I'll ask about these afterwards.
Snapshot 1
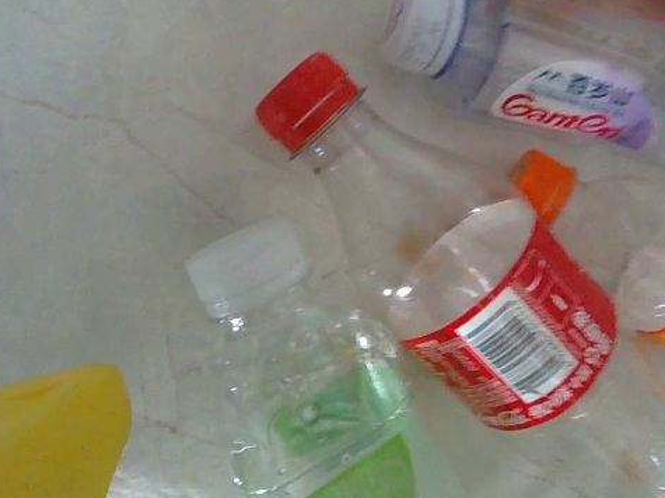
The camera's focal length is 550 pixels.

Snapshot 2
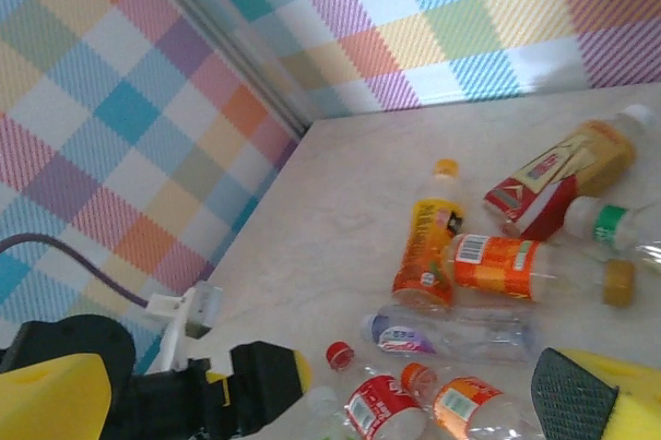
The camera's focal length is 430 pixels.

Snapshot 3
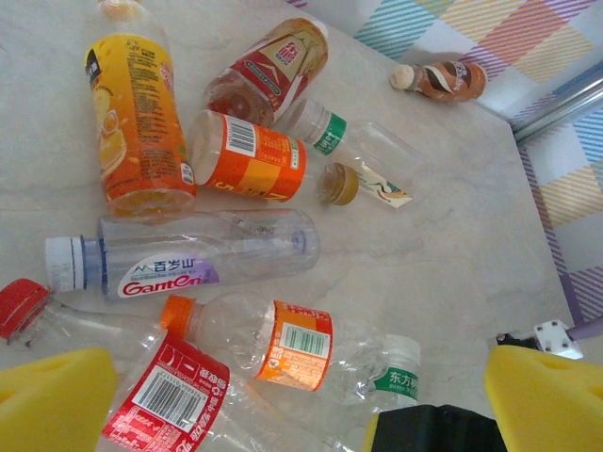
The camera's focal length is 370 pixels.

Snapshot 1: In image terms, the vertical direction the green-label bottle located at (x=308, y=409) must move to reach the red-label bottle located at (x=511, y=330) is up.
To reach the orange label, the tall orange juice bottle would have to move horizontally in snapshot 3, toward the right.
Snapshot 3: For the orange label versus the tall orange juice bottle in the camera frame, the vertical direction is down.
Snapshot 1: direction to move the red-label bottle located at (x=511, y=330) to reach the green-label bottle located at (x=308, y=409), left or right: left
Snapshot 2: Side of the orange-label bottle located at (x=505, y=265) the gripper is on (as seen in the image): left
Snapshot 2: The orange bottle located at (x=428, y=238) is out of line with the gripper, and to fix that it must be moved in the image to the left.
